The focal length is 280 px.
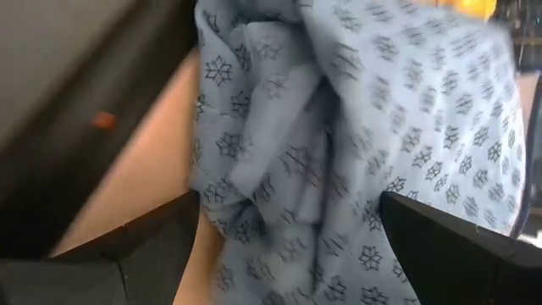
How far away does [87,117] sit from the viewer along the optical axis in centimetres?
9.0

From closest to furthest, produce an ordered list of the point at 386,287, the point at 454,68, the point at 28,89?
the point at 28,89 < the point at 386,287 < the point at 454,68

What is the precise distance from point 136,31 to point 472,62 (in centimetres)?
15.6

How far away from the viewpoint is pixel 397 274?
0.099m

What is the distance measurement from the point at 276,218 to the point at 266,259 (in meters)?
0.016

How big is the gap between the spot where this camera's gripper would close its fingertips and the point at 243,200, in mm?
21

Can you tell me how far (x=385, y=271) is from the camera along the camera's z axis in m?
0.099

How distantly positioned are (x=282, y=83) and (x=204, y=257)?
3.39 inches

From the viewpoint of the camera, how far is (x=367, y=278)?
0.099 metres

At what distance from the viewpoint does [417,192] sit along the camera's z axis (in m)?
0.114

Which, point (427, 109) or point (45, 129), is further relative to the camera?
point (427, 109)

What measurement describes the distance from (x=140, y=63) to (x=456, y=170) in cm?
14.5

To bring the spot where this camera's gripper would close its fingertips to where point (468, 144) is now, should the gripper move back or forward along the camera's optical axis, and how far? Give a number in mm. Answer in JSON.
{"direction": "forward", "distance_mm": 27}

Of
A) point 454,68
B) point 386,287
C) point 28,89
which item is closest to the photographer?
point 28,89

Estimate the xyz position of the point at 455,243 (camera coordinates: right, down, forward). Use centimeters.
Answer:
(4.8, 2.3, 7.1)

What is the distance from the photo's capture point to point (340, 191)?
93 millimetres

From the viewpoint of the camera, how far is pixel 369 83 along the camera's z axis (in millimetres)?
96

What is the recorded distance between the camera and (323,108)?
0.322ft

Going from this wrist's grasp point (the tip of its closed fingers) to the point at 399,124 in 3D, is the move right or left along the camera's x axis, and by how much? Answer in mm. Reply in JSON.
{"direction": "right", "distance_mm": 39}

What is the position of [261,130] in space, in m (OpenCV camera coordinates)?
(-0.003, -0.008, 0.096)

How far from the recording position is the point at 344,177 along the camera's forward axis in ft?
0.304

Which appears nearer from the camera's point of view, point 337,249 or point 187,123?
point 337,249

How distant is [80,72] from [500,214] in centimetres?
20.2

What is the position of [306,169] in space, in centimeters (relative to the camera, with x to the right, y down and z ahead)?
(1.3, 0.6, 9.8)

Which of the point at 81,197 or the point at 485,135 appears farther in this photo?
the point at 485,135

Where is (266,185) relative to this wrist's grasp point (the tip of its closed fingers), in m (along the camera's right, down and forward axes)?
(-0.011, -0.007, -0.010)

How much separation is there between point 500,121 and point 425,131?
0.071 meters
